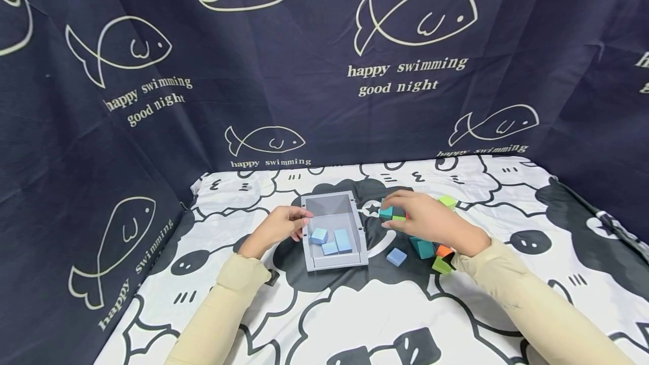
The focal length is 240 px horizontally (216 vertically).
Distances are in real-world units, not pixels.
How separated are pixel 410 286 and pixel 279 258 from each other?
27.4 cm

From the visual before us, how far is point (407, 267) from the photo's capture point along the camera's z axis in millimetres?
482

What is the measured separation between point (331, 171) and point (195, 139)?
0.420m

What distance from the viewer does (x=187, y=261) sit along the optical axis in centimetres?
54.4

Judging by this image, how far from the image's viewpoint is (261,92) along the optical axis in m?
0.575

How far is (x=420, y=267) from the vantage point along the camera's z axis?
477mm

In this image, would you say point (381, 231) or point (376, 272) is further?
point (381, 231)

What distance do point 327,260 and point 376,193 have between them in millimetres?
270

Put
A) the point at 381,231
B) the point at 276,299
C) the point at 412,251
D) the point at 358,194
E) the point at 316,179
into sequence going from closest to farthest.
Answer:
the point at 276,299, the point at 412,251, the point at 381,231, the point at 358,194, the point at 316,179

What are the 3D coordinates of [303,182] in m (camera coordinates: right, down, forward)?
(-0.047, 0.002, 0.719)

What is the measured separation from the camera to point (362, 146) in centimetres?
68.6

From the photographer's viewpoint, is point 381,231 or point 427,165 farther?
point 427,165

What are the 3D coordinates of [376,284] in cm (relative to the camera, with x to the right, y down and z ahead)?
(11.2, 21.9, 46.0)

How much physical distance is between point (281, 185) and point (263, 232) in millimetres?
306

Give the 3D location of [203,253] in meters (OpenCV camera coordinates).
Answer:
(-0.269, 0.185, 0.554)

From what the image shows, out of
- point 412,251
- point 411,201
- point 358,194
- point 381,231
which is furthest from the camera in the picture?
point 358,194

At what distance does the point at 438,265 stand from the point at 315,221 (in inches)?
11.27

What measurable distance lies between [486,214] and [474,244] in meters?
0.289

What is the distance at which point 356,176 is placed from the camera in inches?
28.20

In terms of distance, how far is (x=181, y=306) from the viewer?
1.520 ft

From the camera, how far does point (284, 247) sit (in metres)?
0.555

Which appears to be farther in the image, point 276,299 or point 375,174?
point 375,174

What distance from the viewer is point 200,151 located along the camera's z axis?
736mm
